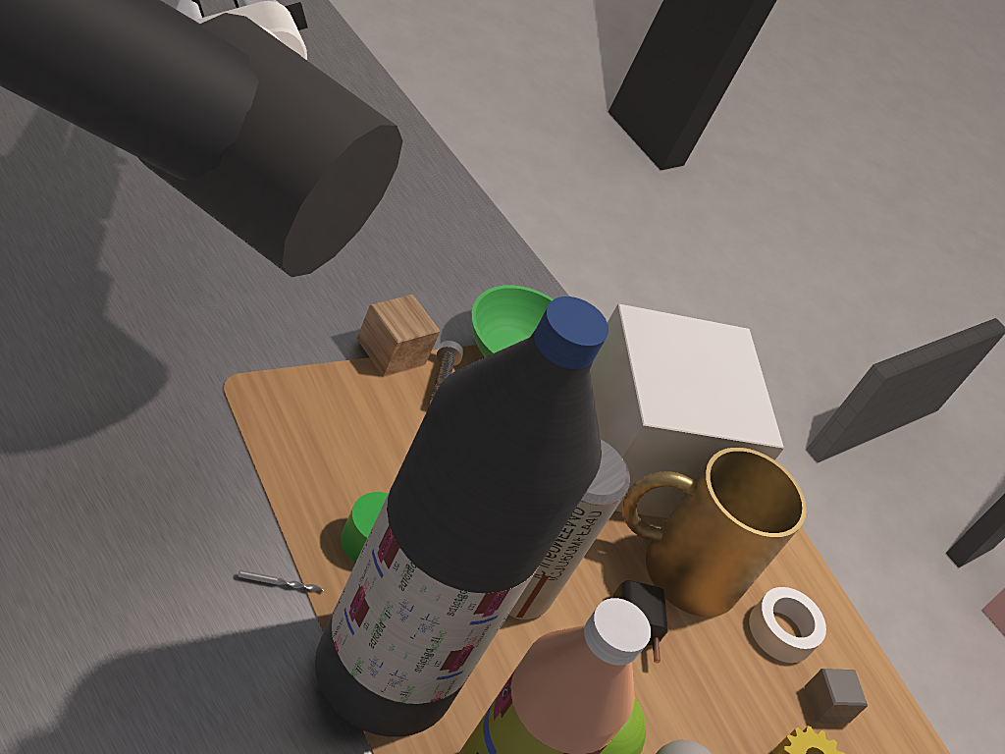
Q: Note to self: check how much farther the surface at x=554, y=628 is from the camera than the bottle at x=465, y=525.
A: 23.3 centimeters
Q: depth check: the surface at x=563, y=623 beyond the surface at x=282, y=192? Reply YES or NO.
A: YES
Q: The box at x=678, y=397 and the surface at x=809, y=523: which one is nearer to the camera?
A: The box at x=678, y=397
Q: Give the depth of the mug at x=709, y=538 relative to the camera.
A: 88.9 centimeters
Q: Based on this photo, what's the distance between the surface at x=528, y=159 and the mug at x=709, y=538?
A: 194.9 centimeters
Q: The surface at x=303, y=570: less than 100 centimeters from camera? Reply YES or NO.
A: YES
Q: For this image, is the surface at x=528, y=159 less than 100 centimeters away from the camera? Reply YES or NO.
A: NO
